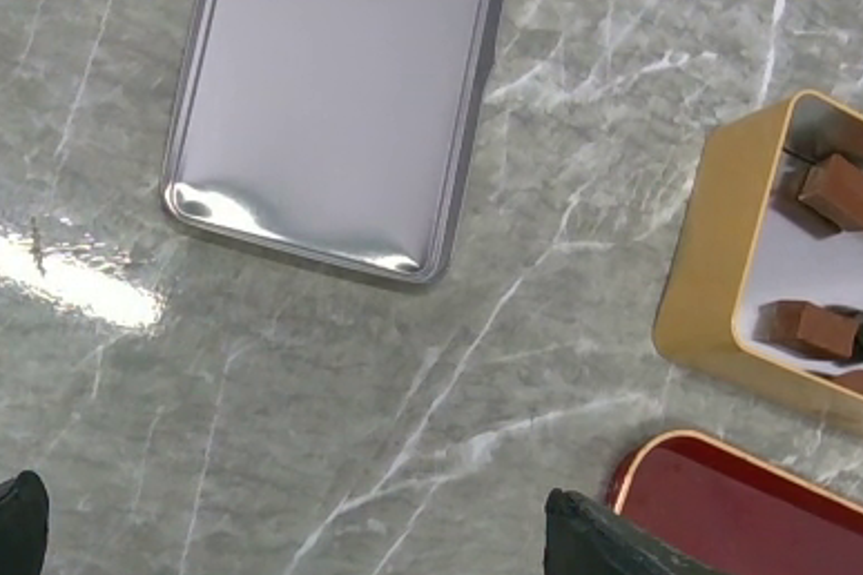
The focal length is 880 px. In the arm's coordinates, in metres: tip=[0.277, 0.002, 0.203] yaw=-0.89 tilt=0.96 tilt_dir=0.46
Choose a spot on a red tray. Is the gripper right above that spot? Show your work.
Red tray: pixel (763, 527)
Spot straight below the gripper: (165, 467)
Gap right in the picture ≈ 0.276 m
Gap up in the picture ≈ -0.028 m
Picture right, in the arm's axes = (cos(yaw), sin(yaw)) = (cos(-0.89), sin(-0.89)) = (0.629, -0.777)
Picture up, in the arm's axes = (-sin(yaw), cos(yaw)) = (0.777, 0.629)
Move = gap right × picture right + gap up × picture up = 0.276 × (0.629, -0.777) + (-0.028) × (0.777, 0.629) = (0.152, -0.232) m
Target = tip + move = (0.277, 0.002) + (0.152, -0.232) = (0.429, -0.230) m
Distance to move = √(0.152² + (-0.232)²) = 0.277 m
Lined up (within 0.02 m)? 0.277 ≥ 0.02, so no
